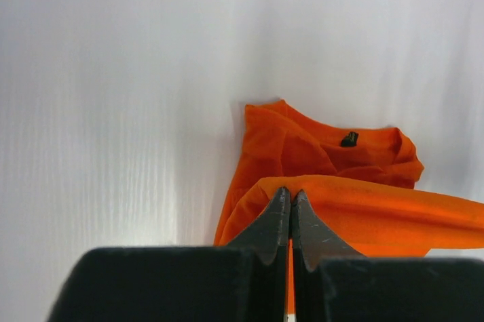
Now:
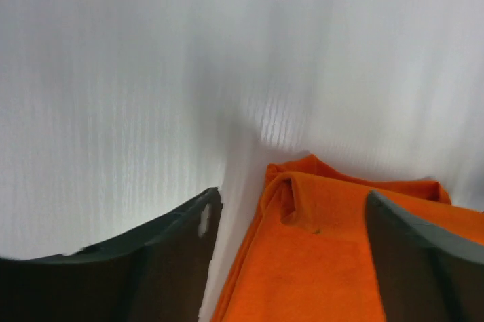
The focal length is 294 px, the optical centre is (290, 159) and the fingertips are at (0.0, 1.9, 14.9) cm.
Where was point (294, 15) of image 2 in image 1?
out of view
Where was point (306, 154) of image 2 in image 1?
[277, 100]
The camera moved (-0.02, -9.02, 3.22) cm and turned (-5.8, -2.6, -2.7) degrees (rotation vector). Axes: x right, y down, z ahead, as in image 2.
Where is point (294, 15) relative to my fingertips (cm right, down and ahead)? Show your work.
Match in image 1: out of view, so can't triangulate
Depth by eye ≈ 18.8 cm
Right of the camera = (x − centre x) × depth ÷ focal length = (294 − 290) × 18.8 ÷ 294 = 0.3 cm
Down from the camera = (y − centre y) × depth ÷ focal length = (15 − 159) × 18.8 ÷ 294 = -9.2 cm
From the fingertips = (right, down, depth) − fingertips = (0.3, -9.2, 18.8) − (0.0, 1.9, 14.9) = (0.3, -11.1, 3.9) cm
Is that point where the fingertips would close? no
